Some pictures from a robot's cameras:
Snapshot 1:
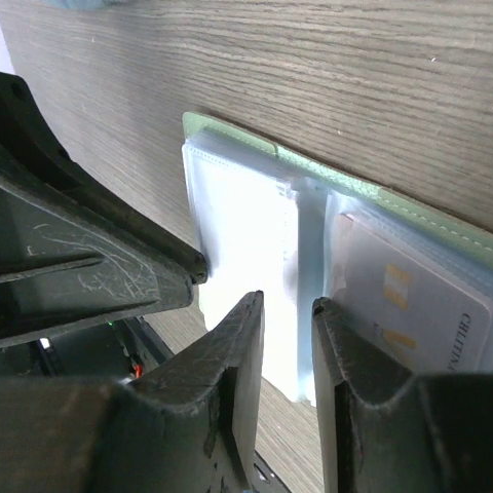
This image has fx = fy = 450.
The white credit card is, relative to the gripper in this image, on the right.
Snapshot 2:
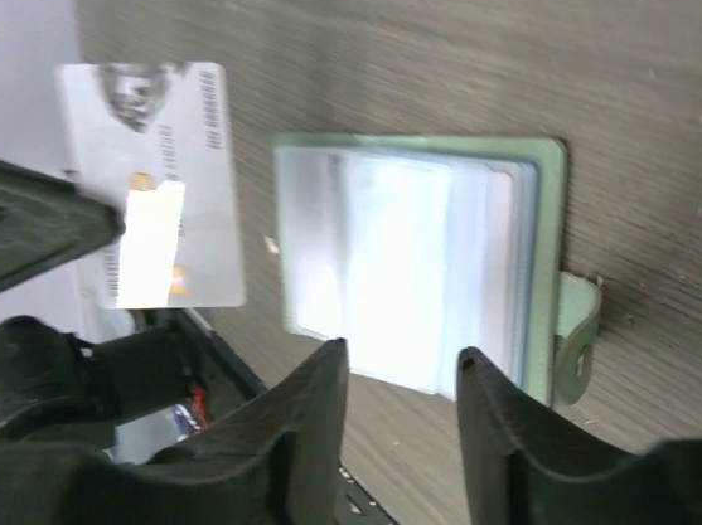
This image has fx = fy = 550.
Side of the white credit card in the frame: left.
